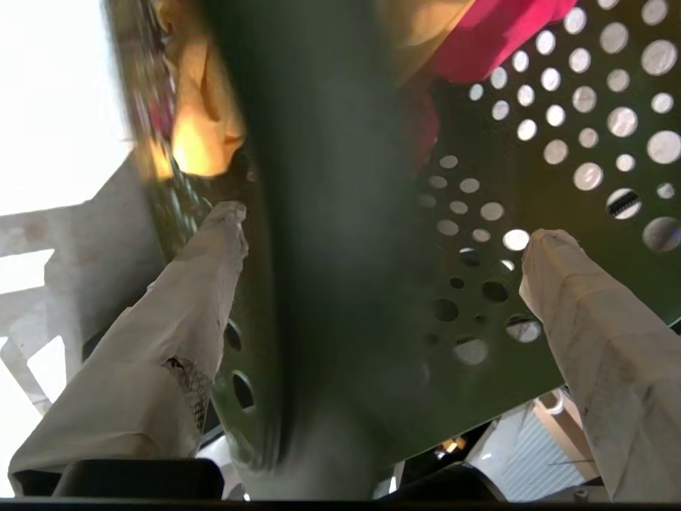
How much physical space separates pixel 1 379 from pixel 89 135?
0.283 m

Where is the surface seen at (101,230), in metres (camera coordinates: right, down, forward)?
(-0.225, -0.024, 0.432)

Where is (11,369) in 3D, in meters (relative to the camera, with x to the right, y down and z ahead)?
(-0.340, 0.118, 0.470)

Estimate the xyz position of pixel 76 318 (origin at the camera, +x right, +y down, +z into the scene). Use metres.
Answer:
(-0.273, 0.065, 0.472)

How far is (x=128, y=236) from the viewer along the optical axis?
449 millimetres

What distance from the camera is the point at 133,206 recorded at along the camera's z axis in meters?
0.435

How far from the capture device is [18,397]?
494 mm

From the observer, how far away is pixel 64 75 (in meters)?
0.350

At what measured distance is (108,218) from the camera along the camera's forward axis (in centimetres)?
42.9

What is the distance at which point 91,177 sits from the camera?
0.402 meters

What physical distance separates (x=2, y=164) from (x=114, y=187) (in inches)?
3.28

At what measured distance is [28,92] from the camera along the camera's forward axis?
345 mm

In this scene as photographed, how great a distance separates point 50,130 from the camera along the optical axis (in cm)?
36.5

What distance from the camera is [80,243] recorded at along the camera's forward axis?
42.8 centimetres

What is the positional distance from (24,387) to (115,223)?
22.3 cm
